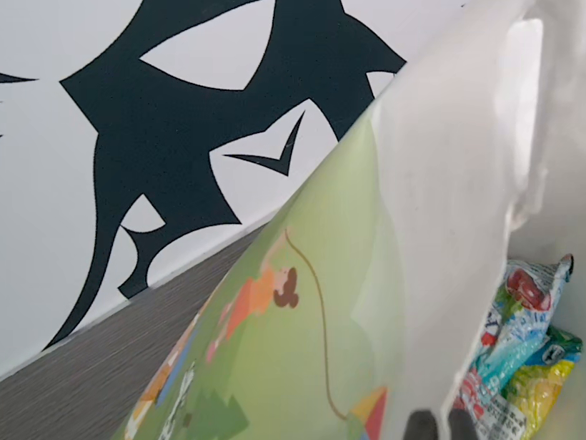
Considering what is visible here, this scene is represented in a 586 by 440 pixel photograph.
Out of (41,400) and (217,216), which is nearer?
(41,400)

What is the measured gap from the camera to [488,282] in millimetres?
93

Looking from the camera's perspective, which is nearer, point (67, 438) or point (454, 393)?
point (454, 393)

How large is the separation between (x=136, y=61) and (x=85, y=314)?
229mm

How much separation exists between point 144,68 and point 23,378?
10.04 inches

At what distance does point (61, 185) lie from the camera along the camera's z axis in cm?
46.3

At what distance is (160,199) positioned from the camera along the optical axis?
0.493 m

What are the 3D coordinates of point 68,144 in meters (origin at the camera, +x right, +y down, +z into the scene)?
(-0.168, -0.060, 0.449)

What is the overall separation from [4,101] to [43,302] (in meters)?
0.172

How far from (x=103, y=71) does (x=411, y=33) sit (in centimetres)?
27.9

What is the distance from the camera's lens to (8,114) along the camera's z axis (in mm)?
426

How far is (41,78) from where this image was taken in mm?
418

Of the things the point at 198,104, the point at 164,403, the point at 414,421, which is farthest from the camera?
the point at 198,104

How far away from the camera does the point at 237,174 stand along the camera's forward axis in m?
0.502

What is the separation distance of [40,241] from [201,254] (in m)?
0.126

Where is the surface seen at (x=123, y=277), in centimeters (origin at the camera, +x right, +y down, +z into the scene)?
(-14.5, 4.6, 52.0)

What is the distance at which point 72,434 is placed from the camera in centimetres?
42.5

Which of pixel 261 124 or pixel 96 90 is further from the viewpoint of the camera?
pixel 261 124

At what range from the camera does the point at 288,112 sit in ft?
1.593

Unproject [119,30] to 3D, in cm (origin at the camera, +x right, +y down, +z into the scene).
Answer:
(-12.5, -13.9, 41.3)

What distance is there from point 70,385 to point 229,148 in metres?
0.214

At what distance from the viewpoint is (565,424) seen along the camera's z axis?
0.199 meters

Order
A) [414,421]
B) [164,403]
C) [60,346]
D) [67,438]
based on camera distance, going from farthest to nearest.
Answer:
[60,346], [67,438], [164,403], [414,421]
